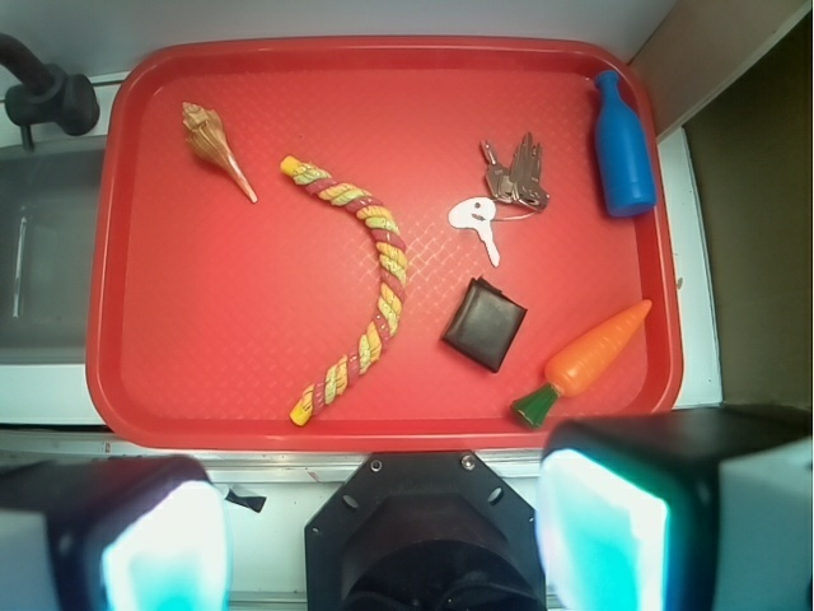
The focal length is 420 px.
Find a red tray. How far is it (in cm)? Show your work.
Position in the image: (153, 420)
Opposite edges: (96, 245), (669, 245)
Size in pixels = 669 - 96 = 573 px
Real size ~ 41.7 cm
Depth = focal length * real size / size in pixels = 420 * 41.7 / 573 = 30.6 cm
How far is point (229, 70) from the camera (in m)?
0.320
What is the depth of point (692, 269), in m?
0.319
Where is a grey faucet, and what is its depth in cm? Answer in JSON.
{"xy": [46, 91], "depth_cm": 28.9}
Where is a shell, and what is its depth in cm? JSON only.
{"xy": [216, 150], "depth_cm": 29.7}
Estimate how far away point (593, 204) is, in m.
0.315
